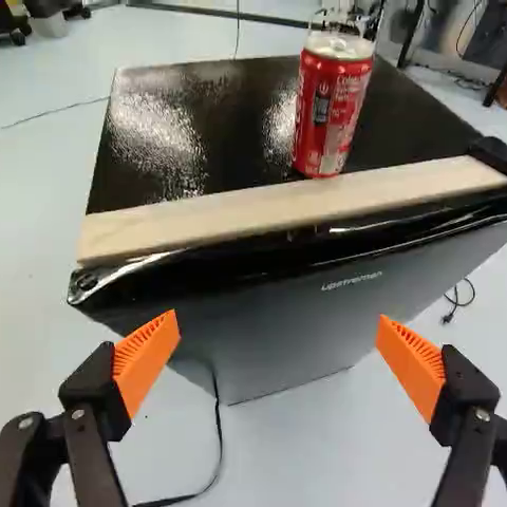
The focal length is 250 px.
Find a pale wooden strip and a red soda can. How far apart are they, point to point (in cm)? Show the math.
Pale wooden strip: pixel (281, 208), depth ≈ 24.0 cm
Red soda can: pixel (332, 111), depth ≈ 20.5 cm
Difference across the image ≈ 8.3 cm
Depth difference = 24.0 - 20.5 = 3.5 cm
Distance = √(difference across the image² + depth difference²) = √(8.3² + 3.5²) = 9.0 cm
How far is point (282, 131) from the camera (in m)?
0.32
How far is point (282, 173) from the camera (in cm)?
27.2
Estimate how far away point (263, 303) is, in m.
0.26
